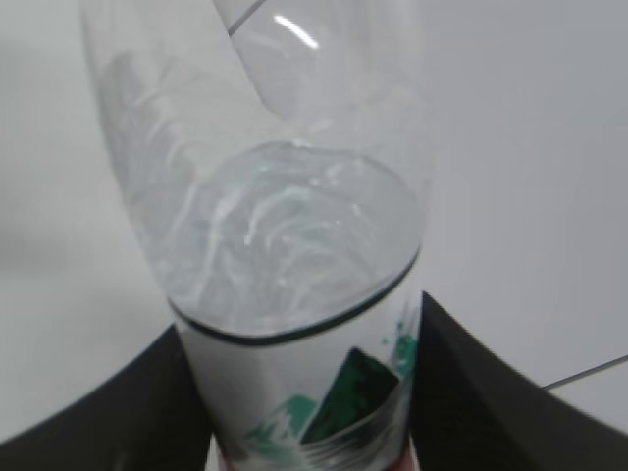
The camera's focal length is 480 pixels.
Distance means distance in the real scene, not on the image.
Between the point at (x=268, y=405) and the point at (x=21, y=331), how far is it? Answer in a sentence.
The point at (x=21, y=331) and the point at (x=268, y=405) are 5.7 inches apart.
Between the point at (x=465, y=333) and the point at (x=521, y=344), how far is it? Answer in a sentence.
The point at (x=521, y=344) and the point at (x=465, y=333) are 10.9 inches apart.
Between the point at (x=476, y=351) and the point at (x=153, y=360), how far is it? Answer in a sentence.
The point at (x=153, y=360) and the point at (x=476, y=351) are 2.3 inches apart.
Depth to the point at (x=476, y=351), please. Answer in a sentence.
The distance between the camera and the point at (x=476, y=351) comes out to 3.5 inches.
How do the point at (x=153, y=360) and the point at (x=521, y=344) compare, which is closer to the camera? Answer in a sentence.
In this photo, of the point at (x=153, y=360) and the point at (x=521, y=344), the one closer to the camera is the point at (x=153, y=360).
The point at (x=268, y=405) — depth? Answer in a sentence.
The point at (x=268, y=405) is at a depth of 3.2 inches.
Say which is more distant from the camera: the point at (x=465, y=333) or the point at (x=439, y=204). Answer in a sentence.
Seen from the camera, of the point at (x=465, y=333) and the point at (x=439, y=204) the further one is the point at (x=439, y=204).
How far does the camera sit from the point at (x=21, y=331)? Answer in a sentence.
Measured from the camera, the point at (x=21, y=331) is 7.2 inches away.
